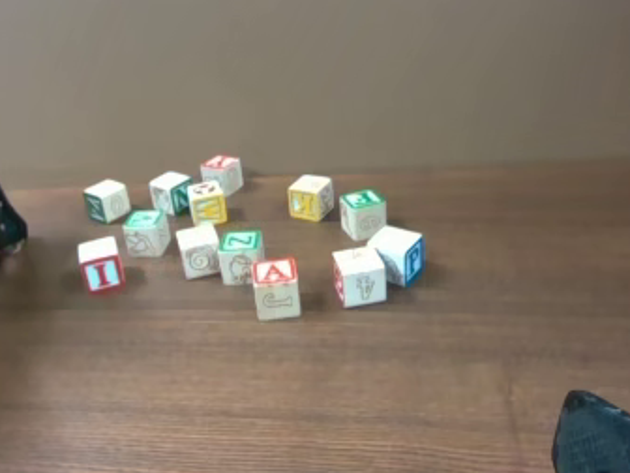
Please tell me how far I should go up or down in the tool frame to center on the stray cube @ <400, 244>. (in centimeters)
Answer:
down: 14.2 centimeters
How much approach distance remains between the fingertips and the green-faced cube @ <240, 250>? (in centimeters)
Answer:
32.7 centimeters
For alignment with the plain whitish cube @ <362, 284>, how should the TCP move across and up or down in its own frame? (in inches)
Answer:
right: 2.6 inches / down: 6.2 inches
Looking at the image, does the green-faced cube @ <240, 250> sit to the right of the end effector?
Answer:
no
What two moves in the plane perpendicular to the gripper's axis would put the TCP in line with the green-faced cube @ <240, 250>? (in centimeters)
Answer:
left: 1.8 centimeters / down: 15.6 centimeters
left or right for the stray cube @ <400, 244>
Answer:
right
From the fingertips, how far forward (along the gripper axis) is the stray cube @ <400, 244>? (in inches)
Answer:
12.2 inches
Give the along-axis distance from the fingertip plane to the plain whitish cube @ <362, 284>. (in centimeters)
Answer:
28.2 centimeters
